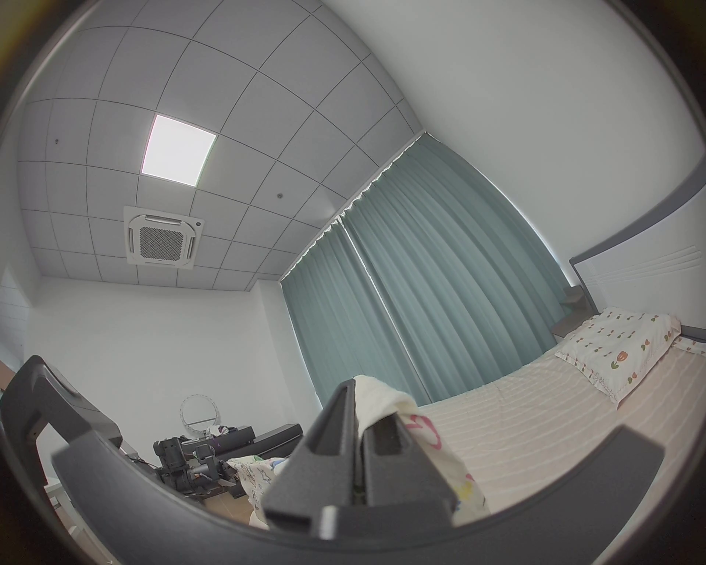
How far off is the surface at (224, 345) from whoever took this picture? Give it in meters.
Maybe 2.446 m.
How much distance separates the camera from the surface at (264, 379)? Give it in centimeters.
Roughly 259.7 cm.
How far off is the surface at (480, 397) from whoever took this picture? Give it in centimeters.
Depth: 102.1 cm.
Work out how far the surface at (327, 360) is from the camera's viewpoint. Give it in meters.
Maybe 2.579 m.
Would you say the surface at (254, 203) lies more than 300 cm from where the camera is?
No
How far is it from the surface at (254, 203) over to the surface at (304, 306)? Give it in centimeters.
They're about 168.7 cm apart.
